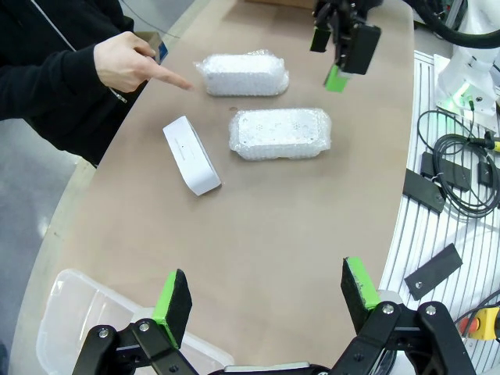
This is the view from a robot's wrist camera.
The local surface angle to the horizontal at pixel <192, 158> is 2°.
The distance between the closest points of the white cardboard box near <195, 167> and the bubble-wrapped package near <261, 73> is 95 mm.
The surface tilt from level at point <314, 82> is 0°.
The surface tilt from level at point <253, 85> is 90°.
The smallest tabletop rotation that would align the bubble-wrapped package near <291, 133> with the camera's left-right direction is 0°.
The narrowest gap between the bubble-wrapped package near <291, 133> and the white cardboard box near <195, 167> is 44 mm.
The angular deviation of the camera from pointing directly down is 22°.
